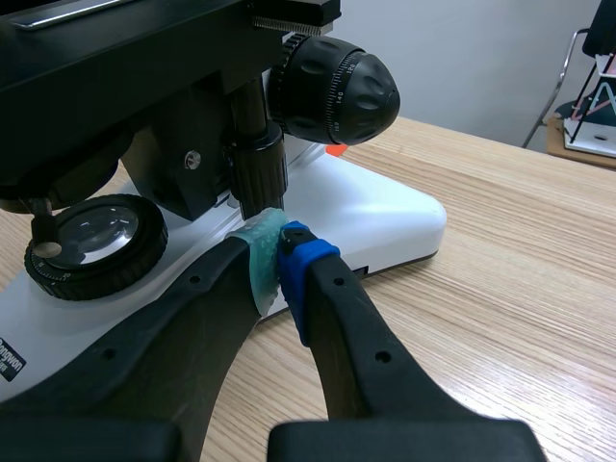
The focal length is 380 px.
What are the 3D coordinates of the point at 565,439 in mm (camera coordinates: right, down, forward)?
(129, 108, 191)

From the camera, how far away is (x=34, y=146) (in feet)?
0.292

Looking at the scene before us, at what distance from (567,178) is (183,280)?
1.214ft

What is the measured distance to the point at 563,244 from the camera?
0.285 metres

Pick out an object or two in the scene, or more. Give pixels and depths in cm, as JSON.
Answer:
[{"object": "stage knob", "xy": [257, 164], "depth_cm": 16.0}]

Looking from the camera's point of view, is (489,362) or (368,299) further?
(489,362)

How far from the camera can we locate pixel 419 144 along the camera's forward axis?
392mm

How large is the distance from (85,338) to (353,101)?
16.7 centimetres

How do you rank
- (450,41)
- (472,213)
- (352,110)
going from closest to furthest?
(352,110) < (472,213) < (450,41)

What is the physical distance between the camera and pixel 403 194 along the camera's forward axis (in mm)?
258

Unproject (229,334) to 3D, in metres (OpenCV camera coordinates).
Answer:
(-0.023, 0.028, 0.101)

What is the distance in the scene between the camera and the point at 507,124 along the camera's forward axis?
118.6 cm

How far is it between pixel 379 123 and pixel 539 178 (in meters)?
0.228

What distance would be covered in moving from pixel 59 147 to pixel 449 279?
242mm

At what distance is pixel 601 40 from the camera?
32.00 inches

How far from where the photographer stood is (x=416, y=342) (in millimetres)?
233

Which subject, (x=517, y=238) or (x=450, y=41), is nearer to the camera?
(x=517, y=238)

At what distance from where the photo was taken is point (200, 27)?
0.360ft
